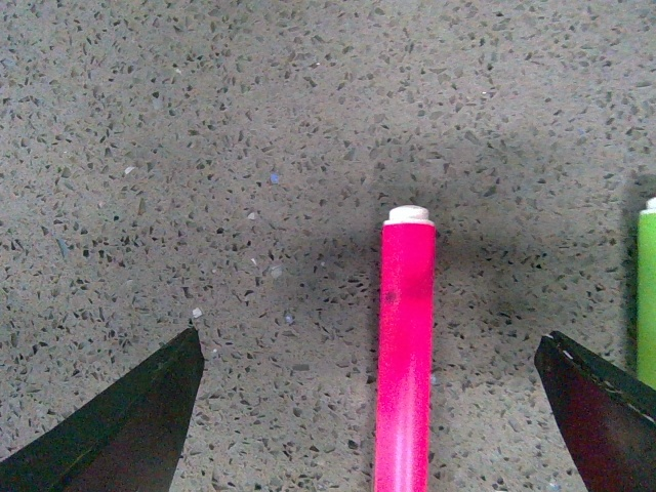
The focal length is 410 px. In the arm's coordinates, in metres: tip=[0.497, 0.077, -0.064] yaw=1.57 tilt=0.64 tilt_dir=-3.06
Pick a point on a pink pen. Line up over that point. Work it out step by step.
Pink pen: pixel (407, 350)
Going straight down, the gripper lands at: (358, 332)
Error right in the picture ≈ 0.014 m
Error up in the picture ≈ -0.004 m
Picture right, in the arm's axes = (cos(yaw), sin(yaw)) = (cos(1.57), sin(1.57)) = (0.001, 1.000)
Picture up, in the arm's axes = (-sin(yaw), cos(yaw)) = (-1.000, 0.001)
Move = error right × picture right + error up × picture up = 0.014 × (0.001, 1.000) + (-0.004) × (-1.000, 0.001) = (0.004, 0.014) m
Goal = tip + move = (0.497, 0.077) + (0.004, 0.014) = (0.501, 0.091) m
Length of the move = √(0.004² + 0.014²) = 0.015 m
Lined up before moving (within 0.02 m)? 0.015 < 0.02, so yes
